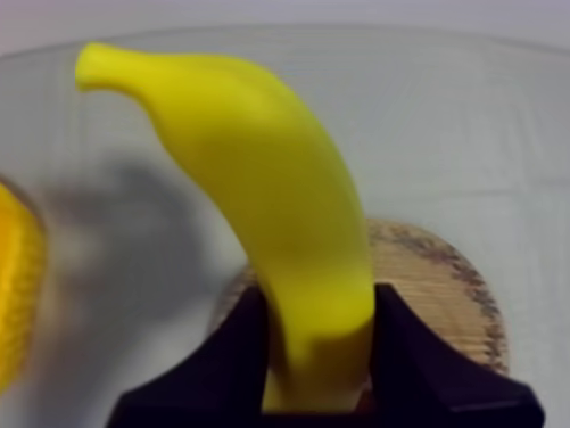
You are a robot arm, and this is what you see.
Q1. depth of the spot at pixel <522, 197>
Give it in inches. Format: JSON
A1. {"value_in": 19.4}

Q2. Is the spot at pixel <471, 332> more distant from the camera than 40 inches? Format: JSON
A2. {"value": false}

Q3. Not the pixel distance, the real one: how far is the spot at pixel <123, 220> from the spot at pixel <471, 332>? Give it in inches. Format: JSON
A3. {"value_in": 15.5}

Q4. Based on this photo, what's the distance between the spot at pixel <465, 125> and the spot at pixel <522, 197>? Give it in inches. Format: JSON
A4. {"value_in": 4.6}

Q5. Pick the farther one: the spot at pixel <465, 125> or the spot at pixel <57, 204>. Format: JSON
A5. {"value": "spot at pixel <465, 125>"}

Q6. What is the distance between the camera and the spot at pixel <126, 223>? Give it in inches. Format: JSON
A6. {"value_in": 17.1}

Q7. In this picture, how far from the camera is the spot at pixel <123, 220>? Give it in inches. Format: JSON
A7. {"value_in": 17.1}

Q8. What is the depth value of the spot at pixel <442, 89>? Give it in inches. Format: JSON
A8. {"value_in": 20.0}

